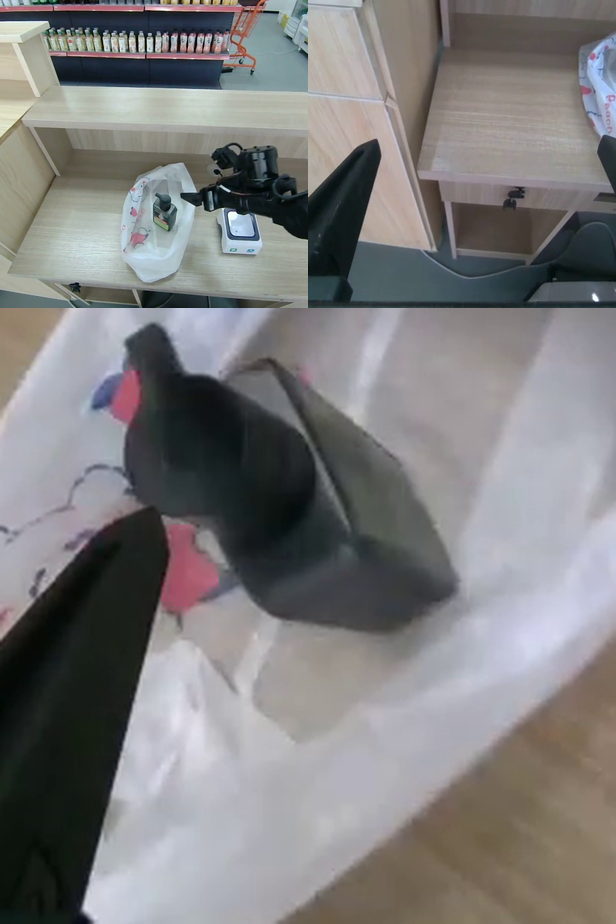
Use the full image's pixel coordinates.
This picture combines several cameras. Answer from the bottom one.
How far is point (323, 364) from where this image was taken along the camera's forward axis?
0.990ft

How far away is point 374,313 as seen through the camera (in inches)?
11.59

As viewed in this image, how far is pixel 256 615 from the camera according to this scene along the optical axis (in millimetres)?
307

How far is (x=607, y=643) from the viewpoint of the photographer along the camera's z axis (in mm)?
251

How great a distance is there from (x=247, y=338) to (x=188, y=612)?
107mm

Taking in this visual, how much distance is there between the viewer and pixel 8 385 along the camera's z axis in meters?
0.371

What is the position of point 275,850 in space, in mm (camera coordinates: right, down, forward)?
(-8, 61, 210)

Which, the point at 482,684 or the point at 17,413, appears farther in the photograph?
the point at 17,413

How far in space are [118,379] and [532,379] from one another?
0.144 m

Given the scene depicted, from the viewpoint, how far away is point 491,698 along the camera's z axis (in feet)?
0.713

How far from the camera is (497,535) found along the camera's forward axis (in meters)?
0.264

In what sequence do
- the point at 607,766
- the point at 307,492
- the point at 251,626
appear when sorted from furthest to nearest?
the point at 251,626, the point at 607,766, the point at 307,492

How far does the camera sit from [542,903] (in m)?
0.251

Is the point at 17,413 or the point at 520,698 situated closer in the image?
the point at 520,698

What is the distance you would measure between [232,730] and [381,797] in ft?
0.301

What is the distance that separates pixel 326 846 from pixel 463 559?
109 mm

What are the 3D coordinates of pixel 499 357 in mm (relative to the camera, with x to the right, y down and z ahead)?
(68, -93, 271)

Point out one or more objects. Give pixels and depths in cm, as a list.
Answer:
- bottle [294,499]: 18.6 cm
